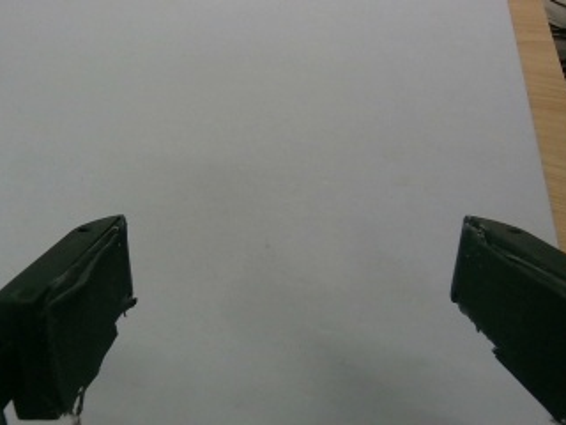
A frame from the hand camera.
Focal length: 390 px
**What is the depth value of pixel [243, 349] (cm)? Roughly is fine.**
The range from the camera to pixel [243, 349] is 14 centimeters.

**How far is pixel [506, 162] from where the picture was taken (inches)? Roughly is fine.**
Pixel [506, 162] appears at a camera distance of 8 inches.

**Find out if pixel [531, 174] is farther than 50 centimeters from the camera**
no

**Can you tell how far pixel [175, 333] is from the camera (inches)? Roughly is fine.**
The distance from the camera to pixel [175, 333] is 5 inches.

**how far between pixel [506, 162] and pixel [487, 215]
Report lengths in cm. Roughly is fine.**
A string stretched from pixel [506, 162] to pixel [487, 215] would measure 4 centimeters.

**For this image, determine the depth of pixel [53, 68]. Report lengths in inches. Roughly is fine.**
The distance from the camera to pixel [53, 68] is 9 inches.

